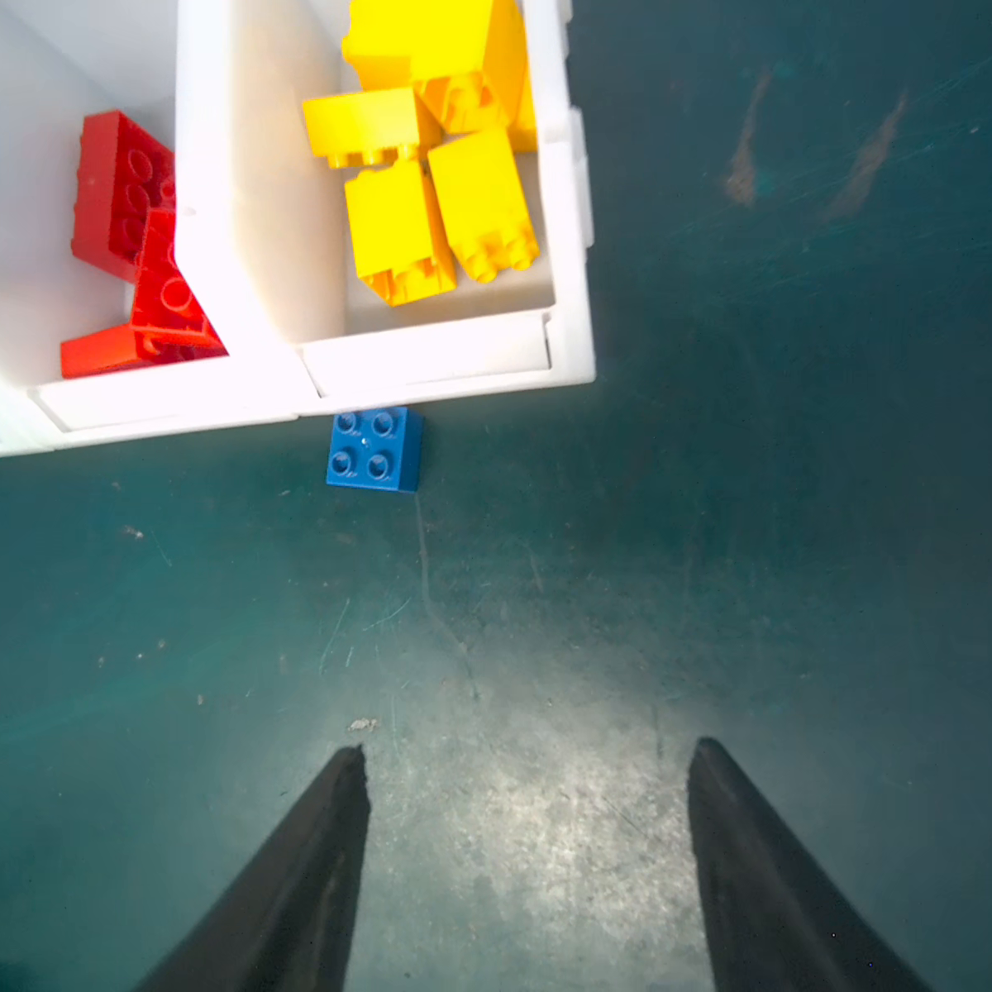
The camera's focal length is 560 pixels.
Once the picture is rotated 180 degrees, which would have the smaller top-origin y pixel value, the blue lego at x=376, y=439 or the yellow lego at x=393, y=208?
Answer:
The blue lego
If the wrist camera were aimed at the red lego at x=128, y=167, which way should it pan to aim at the blue lego at x=376, y=439, left or right?
Answer:
Right
Coming at the red lego at x=128, y=167 from the same side as the blue lego at x=376, y=439: is that the left or right in the camera image?
Answer:
Right
